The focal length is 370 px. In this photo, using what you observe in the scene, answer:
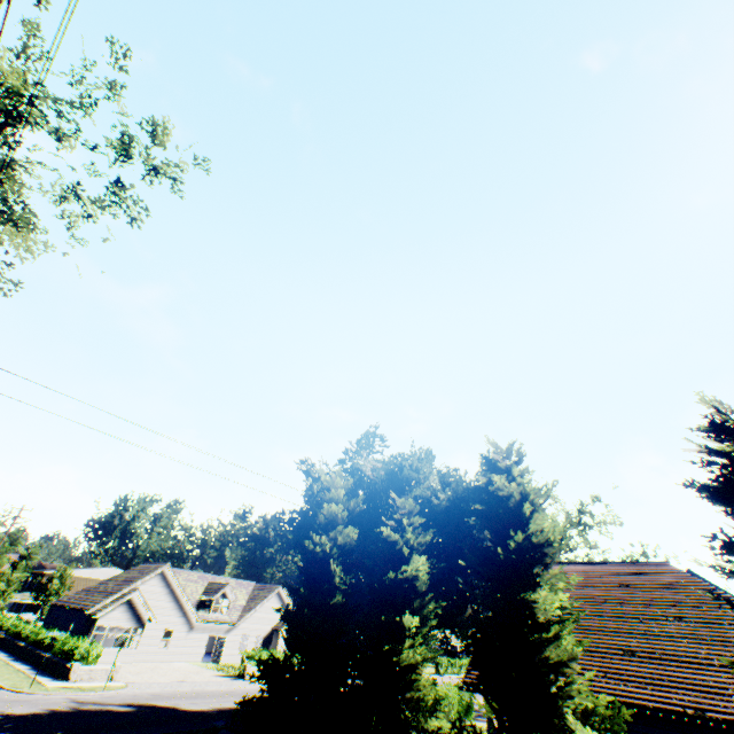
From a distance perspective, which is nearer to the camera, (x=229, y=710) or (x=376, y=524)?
(x=376, y=524)

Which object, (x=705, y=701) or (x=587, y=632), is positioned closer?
(x=705, y=701)

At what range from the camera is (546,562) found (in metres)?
11.2

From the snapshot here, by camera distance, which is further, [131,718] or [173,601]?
[173,601]

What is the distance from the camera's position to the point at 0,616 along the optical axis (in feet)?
126

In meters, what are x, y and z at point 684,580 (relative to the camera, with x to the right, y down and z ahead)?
(12.00, 8.09, 13.88)

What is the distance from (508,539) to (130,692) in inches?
996

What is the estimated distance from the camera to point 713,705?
955cm

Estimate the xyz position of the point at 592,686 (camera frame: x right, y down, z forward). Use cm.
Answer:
(682, 967, 1111)

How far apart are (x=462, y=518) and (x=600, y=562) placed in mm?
6105

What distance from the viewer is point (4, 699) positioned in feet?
58.2

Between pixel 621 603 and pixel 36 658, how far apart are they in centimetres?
3764

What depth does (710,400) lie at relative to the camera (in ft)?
34.6

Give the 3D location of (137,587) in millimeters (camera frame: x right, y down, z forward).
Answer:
(-20931, 20096, 33406)

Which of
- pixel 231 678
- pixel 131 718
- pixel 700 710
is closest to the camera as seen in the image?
pixel 700 710

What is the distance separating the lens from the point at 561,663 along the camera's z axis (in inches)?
391

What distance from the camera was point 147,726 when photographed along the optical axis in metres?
16.3

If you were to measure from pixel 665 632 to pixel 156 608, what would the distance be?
40.6 m

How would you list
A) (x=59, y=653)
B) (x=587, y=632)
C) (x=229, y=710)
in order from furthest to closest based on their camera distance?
(x=59, y=653), (x=229, y=710), (x=587, y=632)

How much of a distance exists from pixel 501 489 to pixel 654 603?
7.53 meters

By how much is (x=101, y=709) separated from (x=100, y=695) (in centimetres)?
347

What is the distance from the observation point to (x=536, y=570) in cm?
1185

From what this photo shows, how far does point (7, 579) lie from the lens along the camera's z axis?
156ft
